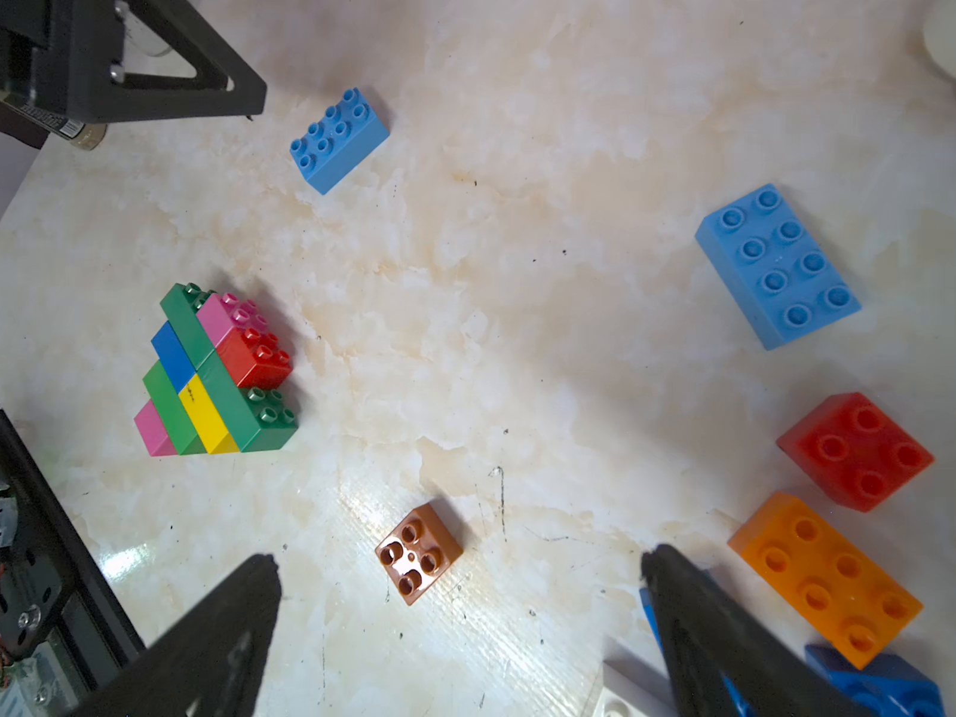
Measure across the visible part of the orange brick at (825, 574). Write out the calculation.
Physical size ≈ 3.2 cm
Edge pixels: (794, 609), (853, 545)
Size in the image = sqrt((853 - 794)^2 + (609 - 545)^2) = 87 px
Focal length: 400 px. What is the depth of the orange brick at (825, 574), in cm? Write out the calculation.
Depth = focal length * physical size / size in the image = 400 * 3.2 / 87 = 14.7 cm
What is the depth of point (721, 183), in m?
0.213
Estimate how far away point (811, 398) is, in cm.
18.4
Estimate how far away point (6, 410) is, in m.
0.373
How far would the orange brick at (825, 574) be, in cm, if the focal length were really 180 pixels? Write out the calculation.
Depth = focal length * physical size / size in the image = 180 * 3.2 / 87 = 6.6 cm
